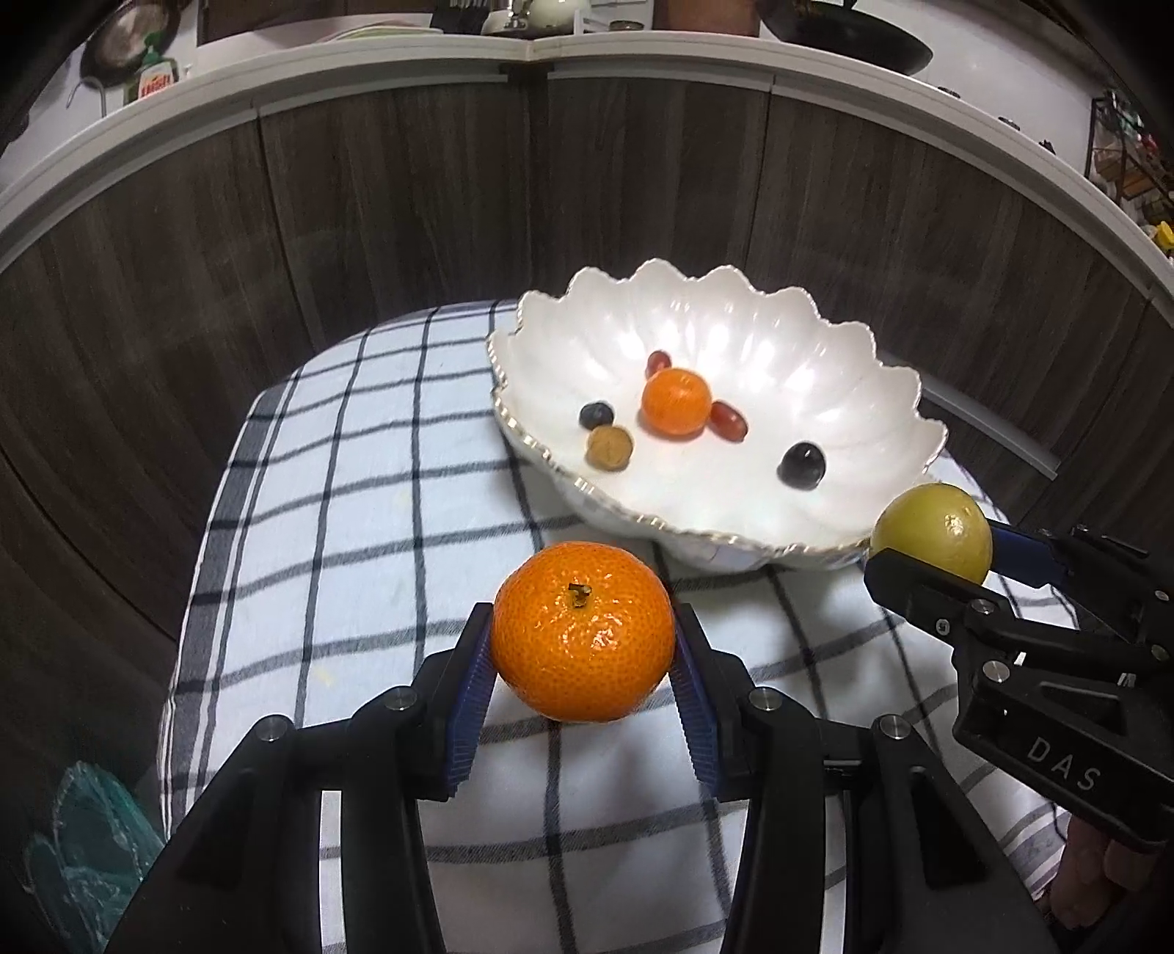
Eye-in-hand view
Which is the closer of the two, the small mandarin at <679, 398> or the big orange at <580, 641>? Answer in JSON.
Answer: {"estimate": "big orange"}
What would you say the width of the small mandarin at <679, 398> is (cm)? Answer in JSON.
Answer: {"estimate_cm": 4.3}
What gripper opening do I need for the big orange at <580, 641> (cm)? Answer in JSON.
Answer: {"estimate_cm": 4.1}
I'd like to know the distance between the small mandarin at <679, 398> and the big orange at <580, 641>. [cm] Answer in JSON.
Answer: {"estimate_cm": 20.5}
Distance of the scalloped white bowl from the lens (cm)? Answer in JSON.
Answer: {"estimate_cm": 32.1}
